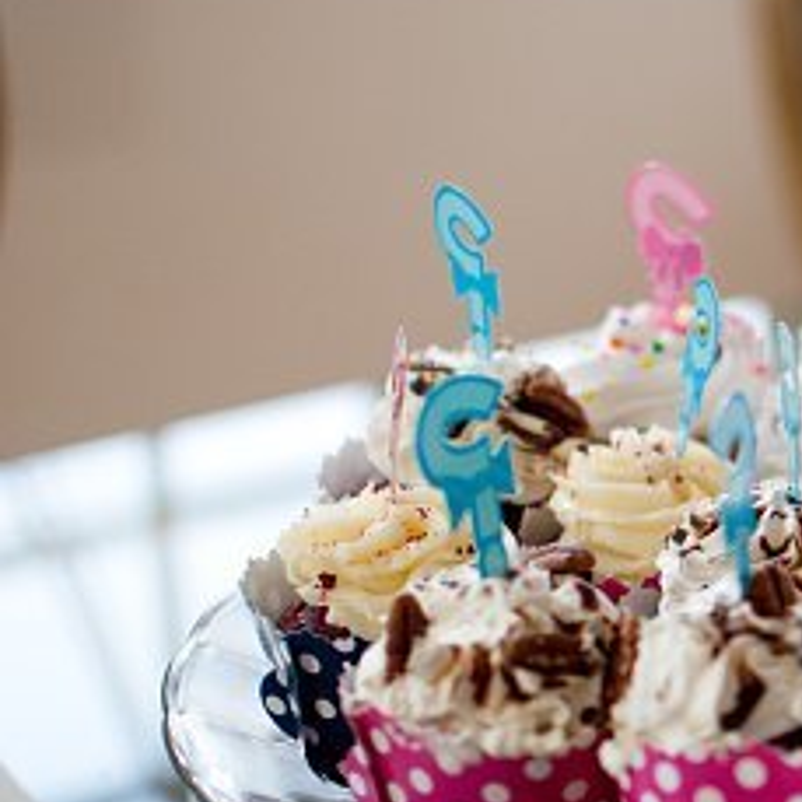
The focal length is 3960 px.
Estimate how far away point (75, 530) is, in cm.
124.4
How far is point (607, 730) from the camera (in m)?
0.966
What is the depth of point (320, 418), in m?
1.351
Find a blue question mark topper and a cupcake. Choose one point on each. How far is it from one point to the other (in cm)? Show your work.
Blue question mark topper: pixel (740, 481), depth ~ 92.2 cm
Cupcake: pixel (775, 789), depth ~ 91.9 cm
Gap in the image plane ~ 7.2 cm
Depth gap = 92.2 - 91.9 = 0.3 cm
Total distance = sqrt(gap in the image plane**2 + depth gap**2) = sqrt(7.2**2 + 0.3**2) = 7.2 cm
